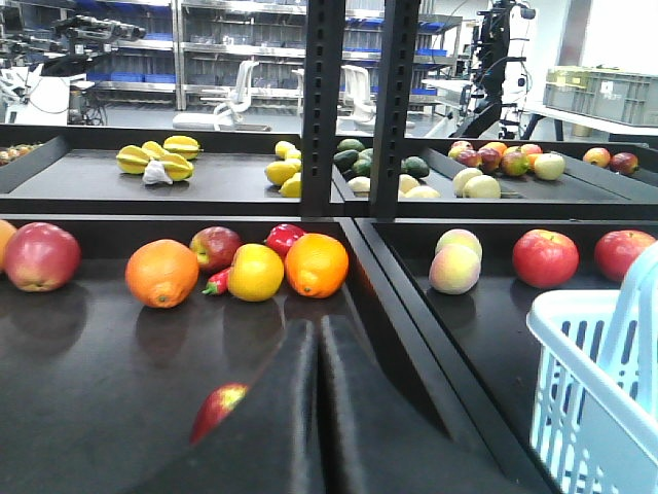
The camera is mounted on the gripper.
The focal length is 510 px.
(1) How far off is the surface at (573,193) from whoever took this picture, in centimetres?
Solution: ~137.6 cm
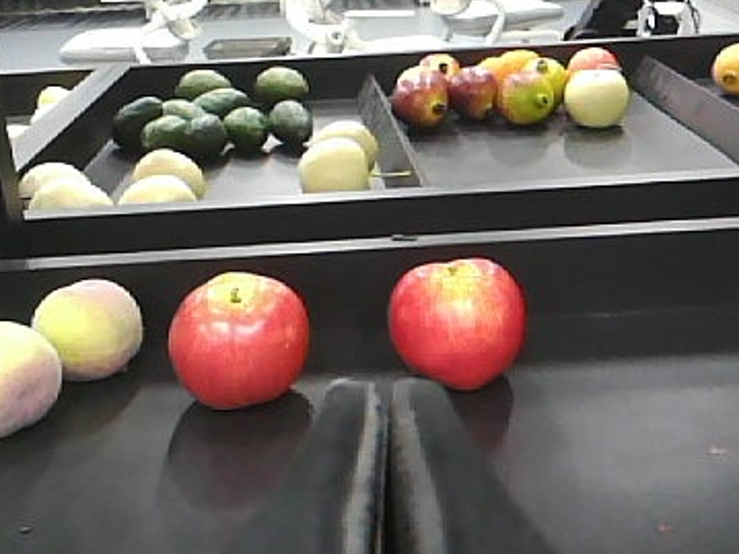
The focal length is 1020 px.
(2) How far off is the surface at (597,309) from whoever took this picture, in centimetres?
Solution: ~83.5 cm
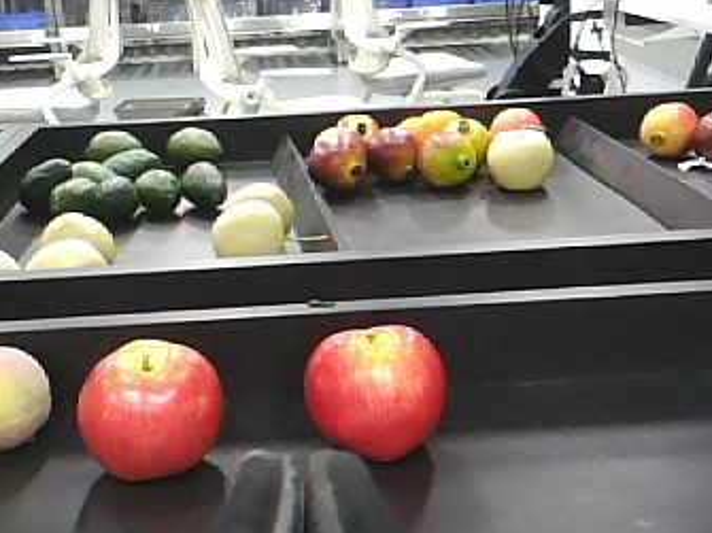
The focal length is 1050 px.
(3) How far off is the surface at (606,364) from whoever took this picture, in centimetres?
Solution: ~84.4 cm
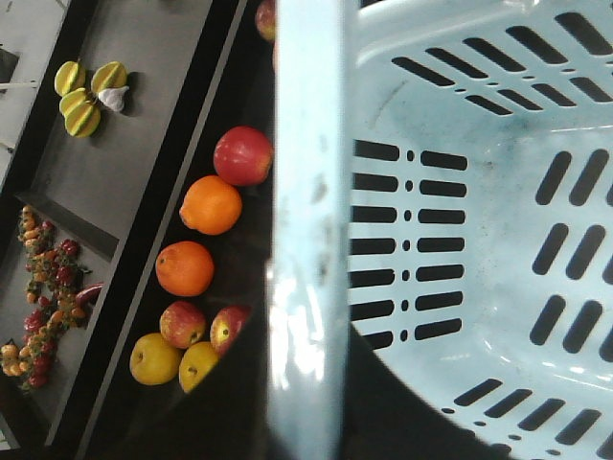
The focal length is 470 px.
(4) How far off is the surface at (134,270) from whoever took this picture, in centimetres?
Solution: ~87.4 cm
